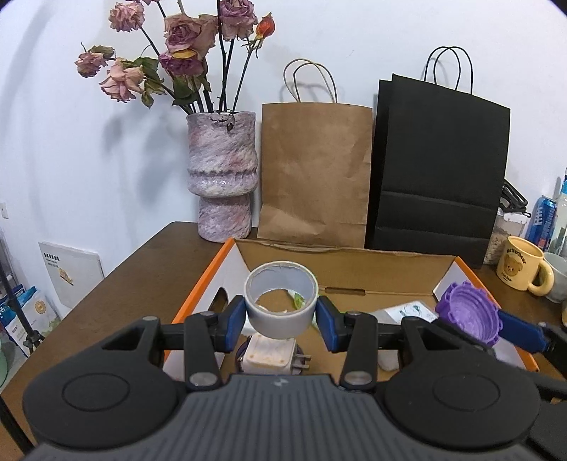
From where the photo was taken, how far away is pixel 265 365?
0.210m

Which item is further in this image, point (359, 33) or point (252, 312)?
point (359, 33)

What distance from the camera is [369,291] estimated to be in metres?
0.362

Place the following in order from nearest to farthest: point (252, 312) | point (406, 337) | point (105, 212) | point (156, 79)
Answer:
1. point (406, 337)
2. point (252, 312)
3. point (156, 79)
4. point (105, 212)

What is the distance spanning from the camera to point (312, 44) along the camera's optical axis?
0.416 meters

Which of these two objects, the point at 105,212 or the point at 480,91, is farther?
the point at 105,212

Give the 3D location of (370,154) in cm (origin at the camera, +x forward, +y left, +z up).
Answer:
(44.0, -15.8, 14.8)

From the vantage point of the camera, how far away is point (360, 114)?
1.372 feet

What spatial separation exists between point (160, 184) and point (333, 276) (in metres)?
0.468

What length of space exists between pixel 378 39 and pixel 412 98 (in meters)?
0.171

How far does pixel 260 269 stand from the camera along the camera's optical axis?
15.8 centimetres

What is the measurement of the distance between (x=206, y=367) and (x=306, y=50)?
1.776 feet

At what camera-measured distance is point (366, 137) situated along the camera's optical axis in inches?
16.97

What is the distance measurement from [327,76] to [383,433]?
21.11 inches

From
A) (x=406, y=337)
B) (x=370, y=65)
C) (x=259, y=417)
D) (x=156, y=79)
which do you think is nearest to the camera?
(x=259, y=417)

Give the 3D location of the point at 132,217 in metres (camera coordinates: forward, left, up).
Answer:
(0.640, 0.408, 0.051)

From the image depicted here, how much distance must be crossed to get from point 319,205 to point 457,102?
0.319m

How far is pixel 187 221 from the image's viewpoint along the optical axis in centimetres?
58.3

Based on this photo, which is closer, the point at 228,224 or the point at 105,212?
the point at 228,224

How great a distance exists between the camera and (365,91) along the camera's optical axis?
0.441 metres

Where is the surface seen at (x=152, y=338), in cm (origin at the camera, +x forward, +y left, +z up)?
(7.8, 4.4, -3.5)

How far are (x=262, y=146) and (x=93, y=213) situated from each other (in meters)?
0.571

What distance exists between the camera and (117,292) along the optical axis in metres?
0.332
